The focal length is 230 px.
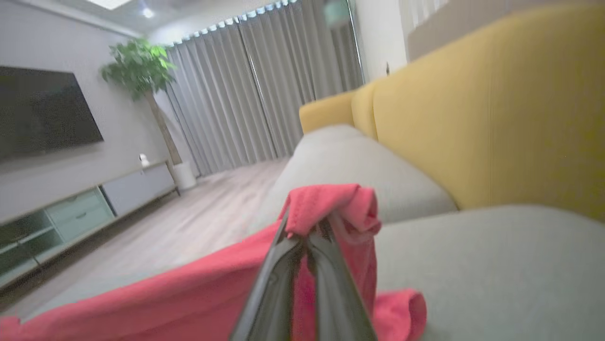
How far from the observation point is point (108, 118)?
2524 mm

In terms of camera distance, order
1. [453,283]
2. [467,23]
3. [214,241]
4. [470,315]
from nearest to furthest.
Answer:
[470,315] < [453,283] < [467,23] < [214,241]

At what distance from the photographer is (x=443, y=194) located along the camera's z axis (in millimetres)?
570

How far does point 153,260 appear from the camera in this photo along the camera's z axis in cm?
140.9

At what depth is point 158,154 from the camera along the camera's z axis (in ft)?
10.246

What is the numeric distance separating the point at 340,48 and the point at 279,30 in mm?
888

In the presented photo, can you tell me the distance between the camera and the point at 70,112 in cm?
207.9

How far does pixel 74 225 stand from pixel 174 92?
2.598 m

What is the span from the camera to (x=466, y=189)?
0.532 m

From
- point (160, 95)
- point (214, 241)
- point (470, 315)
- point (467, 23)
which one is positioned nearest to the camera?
point (470, 315)

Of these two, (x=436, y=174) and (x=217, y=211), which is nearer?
(x=436, y=174)

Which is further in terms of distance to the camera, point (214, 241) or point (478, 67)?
point (214, 241)

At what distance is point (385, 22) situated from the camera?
1828 millimetres

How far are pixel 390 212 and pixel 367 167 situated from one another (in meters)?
0.277

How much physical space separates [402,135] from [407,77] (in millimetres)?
216

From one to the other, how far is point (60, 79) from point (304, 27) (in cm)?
282.4

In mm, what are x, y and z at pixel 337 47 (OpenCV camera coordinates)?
(475, -1991, 3231)

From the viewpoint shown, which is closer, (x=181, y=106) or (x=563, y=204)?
(x=563, y=204)

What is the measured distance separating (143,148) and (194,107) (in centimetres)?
111.0

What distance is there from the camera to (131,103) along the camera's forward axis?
2861 mm

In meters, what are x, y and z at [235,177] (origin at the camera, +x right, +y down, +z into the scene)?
(-0.930, -0.164, 3.174)

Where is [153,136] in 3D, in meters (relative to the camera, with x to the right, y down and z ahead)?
(-2.024, -0.727, 3.115)

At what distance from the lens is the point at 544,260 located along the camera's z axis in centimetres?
25.2
